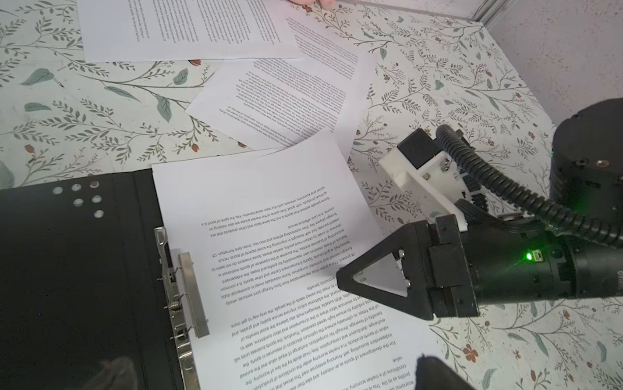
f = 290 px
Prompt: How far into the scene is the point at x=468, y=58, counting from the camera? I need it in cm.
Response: It's roughly 67.7 cm from the lens.

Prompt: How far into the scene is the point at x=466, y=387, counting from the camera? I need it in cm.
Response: It's roughly 7.8 cm from the lens.

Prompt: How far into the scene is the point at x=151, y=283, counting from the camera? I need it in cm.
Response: It's roughly 24.5 cm from the lens.

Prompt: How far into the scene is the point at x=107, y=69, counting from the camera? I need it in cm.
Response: It's roughly 32.8 cm from the lens.

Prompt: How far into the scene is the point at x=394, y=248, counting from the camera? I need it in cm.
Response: It's roughly 24.0 cm from the lens.

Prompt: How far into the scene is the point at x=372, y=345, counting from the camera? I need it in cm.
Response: It's roughly 30.2 cm from the lens.

